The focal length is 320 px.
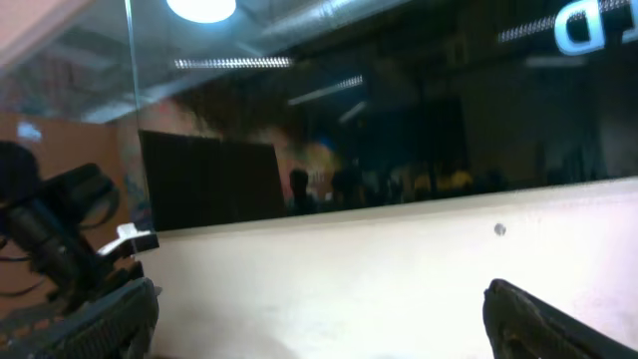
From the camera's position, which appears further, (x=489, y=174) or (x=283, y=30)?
(x=283, y=30)

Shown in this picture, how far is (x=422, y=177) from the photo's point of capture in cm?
62.3

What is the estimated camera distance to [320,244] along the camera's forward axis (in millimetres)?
739

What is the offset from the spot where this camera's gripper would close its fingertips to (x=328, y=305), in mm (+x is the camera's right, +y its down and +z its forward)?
(28, 253, 635)

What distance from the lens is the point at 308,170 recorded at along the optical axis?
743 millimetres

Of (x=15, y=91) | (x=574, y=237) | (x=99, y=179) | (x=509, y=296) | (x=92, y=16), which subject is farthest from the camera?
(x=15, y=91)

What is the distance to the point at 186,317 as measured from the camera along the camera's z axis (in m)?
0.964

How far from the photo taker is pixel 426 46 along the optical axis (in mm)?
610

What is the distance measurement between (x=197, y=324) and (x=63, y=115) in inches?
30.29

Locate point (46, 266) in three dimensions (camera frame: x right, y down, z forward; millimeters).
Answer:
(-328, 107, 389)

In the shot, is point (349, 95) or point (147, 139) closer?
point (349, 95)

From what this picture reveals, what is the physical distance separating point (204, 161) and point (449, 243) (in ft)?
2.160

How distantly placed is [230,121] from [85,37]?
1.164 feet

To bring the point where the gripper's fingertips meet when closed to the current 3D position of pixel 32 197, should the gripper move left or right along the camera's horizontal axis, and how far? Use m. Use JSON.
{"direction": "left", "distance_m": 0.350}

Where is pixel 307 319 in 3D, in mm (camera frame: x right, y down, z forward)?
(-20, 331, 757)

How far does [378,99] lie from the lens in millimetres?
659

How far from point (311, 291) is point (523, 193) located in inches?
18.89

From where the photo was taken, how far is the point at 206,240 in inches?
36.08

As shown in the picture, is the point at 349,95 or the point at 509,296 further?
the point at 349,95

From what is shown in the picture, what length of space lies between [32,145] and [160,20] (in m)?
0.676

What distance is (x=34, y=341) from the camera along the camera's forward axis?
61 millimetres

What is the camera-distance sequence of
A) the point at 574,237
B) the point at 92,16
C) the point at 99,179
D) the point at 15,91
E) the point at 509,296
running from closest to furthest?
the point at 509,296 → the point at 99,179 → the point at 574,237 → the point at 92,16 → the point at 15,91

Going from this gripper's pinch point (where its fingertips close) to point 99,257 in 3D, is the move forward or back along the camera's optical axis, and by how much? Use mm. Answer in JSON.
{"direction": "forward", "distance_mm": 328}

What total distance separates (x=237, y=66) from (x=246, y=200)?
0.347 m

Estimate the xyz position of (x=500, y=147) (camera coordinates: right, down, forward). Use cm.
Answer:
(32.1, -5.4, 55.8)

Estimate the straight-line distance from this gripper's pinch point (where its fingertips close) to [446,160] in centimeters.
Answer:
56.6

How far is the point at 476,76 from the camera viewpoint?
57.1 cm
